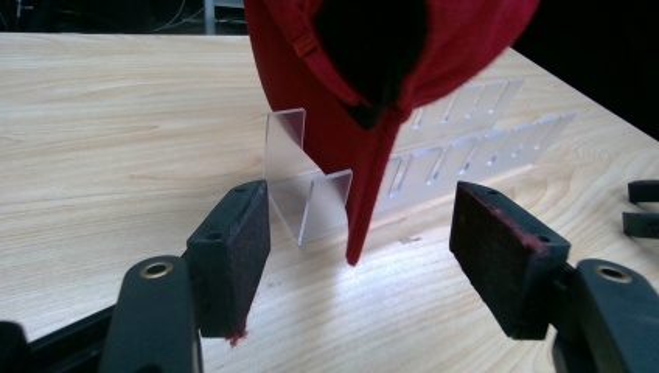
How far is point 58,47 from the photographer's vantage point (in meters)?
0.369

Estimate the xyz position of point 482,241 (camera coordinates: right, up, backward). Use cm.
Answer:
(4.2, -1.5, -9.1)

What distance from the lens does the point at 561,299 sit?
0.071 metres

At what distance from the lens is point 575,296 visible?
6.7 cm

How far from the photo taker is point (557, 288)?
0.236ft

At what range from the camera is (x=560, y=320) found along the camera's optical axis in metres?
0.072

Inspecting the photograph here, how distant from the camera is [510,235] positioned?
7.9cm

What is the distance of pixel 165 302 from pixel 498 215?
77 mm

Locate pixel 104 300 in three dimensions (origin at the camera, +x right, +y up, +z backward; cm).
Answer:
(-13.7, -6.9, -20.3)

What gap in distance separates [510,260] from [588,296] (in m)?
0.019

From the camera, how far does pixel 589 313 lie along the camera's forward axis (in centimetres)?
6.0

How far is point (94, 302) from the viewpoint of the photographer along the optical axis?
200mm

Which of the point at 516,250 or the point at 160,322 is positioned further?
the point at 516,250

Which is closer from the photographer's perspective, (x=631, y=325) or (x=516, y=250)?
(x=631, y=325)

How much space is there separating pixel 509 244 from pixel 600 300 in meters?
0.022

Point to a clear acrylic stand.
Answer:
[306,195]
